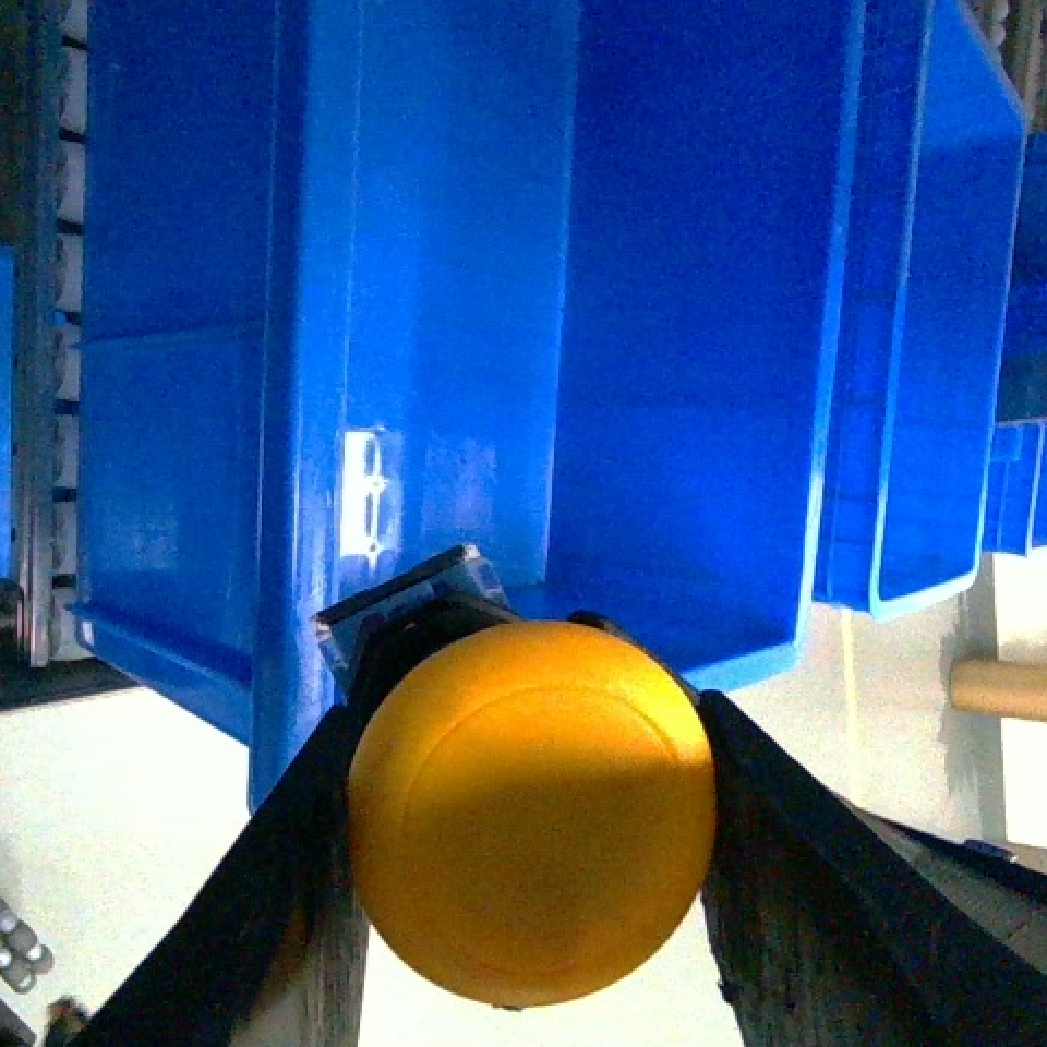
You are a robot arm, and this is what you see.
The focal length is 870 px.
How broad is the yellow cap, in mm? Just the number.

35

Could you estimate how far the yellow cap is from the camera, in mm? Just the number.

81

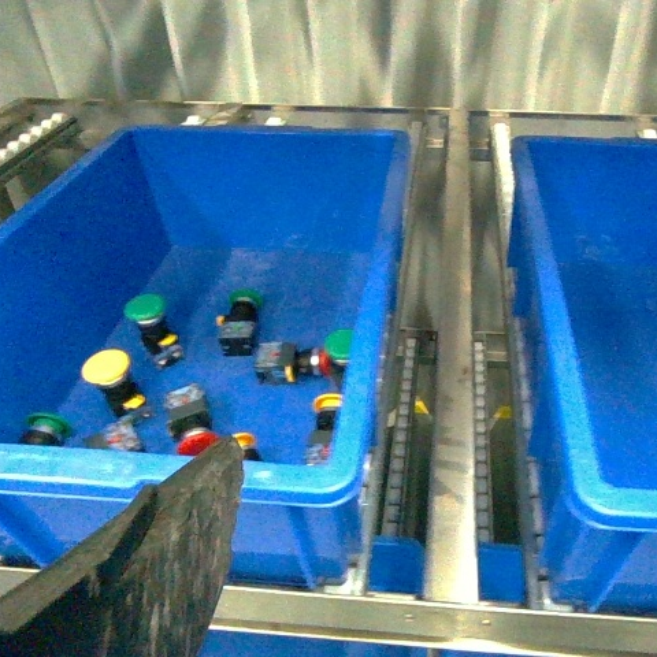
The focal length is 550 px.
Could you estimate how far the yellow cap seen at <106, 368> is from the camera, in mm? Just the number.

511

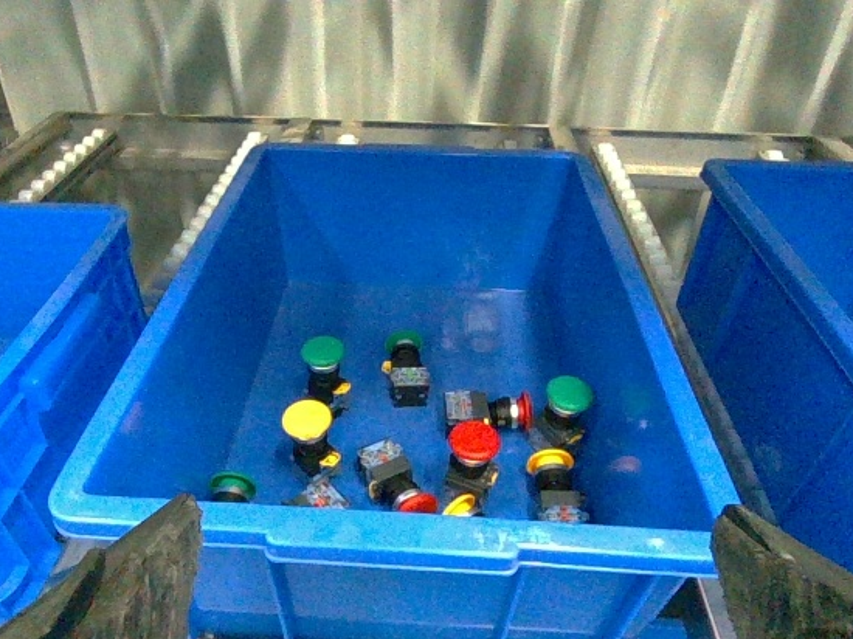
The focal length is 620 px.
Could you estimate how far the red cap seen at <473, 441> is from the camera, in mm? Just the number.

494

